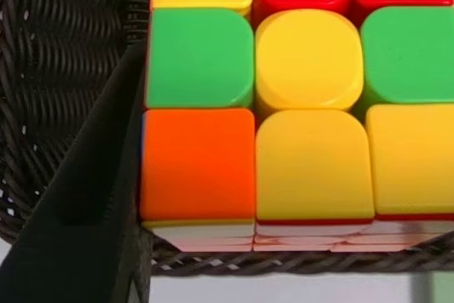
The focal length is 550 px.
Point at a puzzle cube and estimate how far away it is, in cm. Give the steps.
Location: (306, 39)
Endpoints: (255, 64), (362, 56)
Size in pixels = √((362 − 255)² + (64 − 56)²) = 107 px
True size ≈ 1.9 cm
Distance = focal length × true size / size in pixels = 550 × 1.9 / 107 = 9.8 cm
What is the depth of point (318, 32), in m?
0.102
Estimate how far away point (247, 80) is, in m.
0.098
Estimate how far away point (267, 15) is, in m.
0.107
